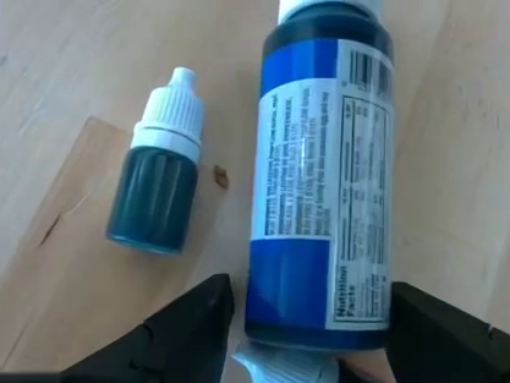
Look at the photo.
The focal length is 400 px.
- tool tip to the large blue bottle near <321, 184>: 3.9 cm.
